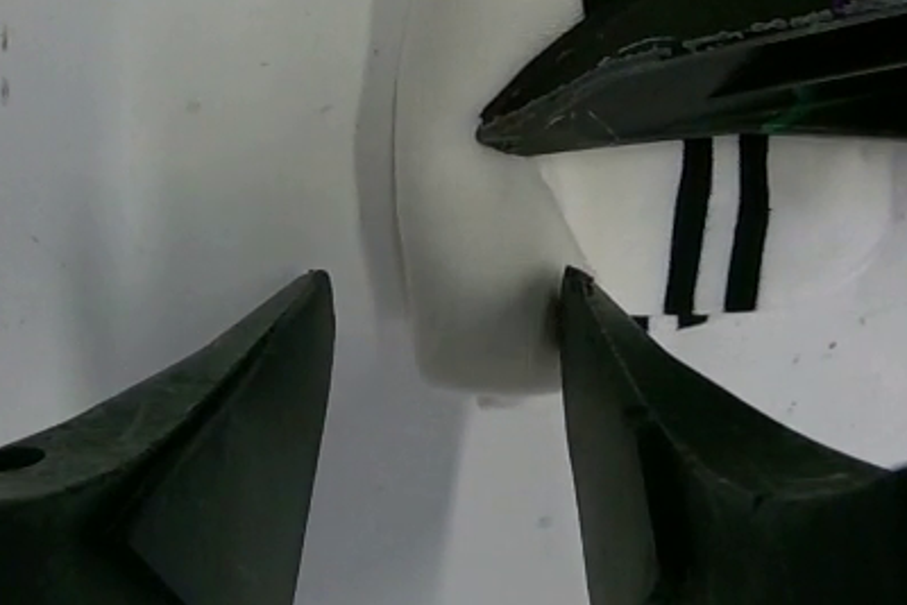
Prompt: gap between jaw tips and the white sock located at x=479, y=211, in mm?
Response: 17 millimetres

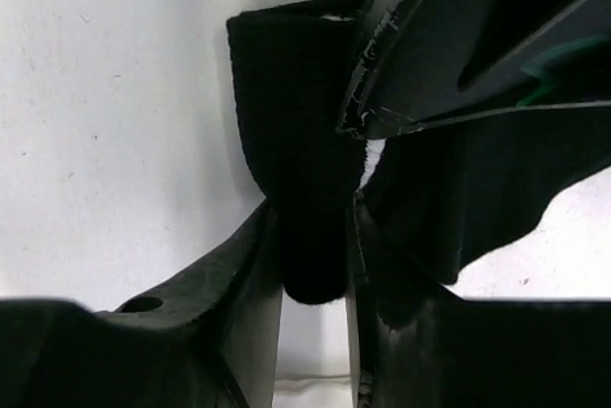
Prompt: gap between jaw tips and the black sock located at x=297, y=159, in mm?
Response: 23 millimetres

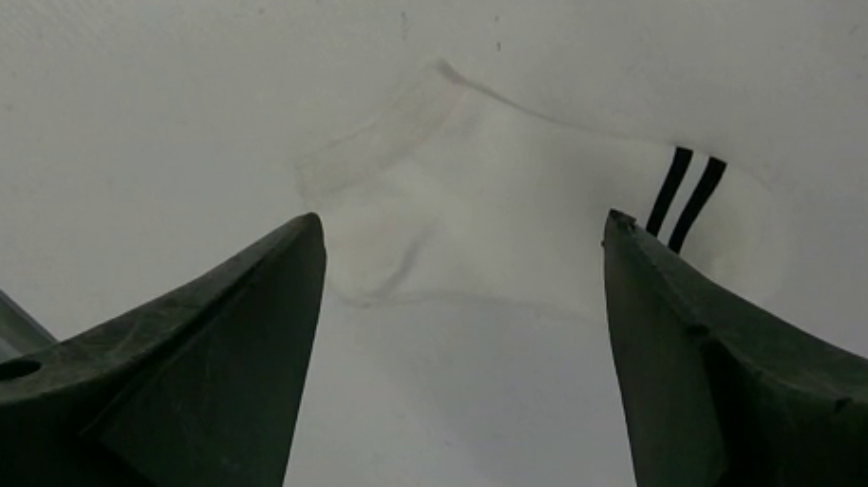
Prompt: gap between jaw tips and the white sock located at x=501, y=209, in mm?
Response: 142 millimetres

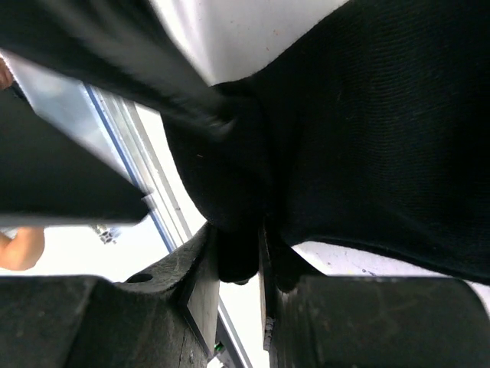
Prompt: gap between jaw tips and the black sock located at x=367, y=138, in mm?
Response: 78 millimetres

